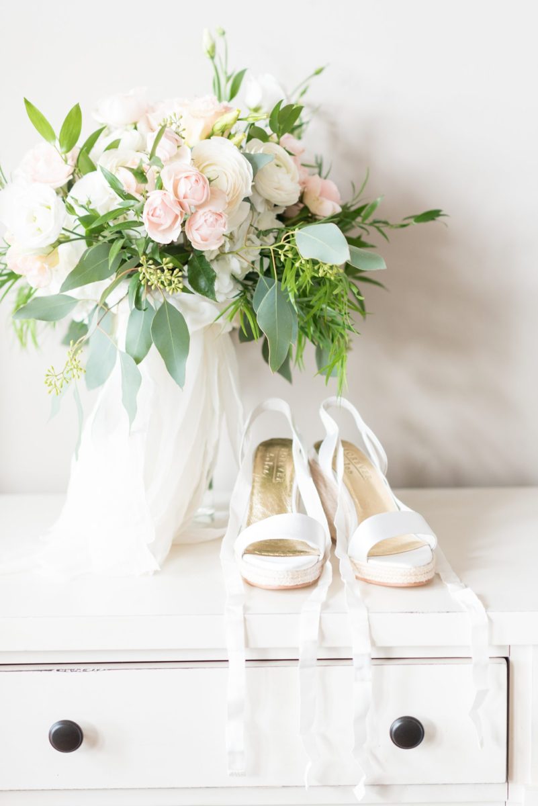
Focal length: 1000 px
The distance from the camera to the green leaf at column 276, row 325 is 99.6cm.
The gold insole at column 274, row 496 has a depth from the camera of 111.4cm.
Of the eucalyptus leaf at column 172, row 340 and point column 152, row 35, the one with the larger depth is point column 152, row 35.
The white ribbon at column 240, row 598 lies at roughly 94.7cm from the camera.
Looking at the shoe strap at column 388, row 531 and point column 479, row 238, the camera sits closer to the shoe strap at column 388, row 531.
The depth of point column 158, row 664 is 94.8cm.
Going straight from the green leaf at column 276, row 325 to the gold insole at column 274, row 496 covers 21.8cm.
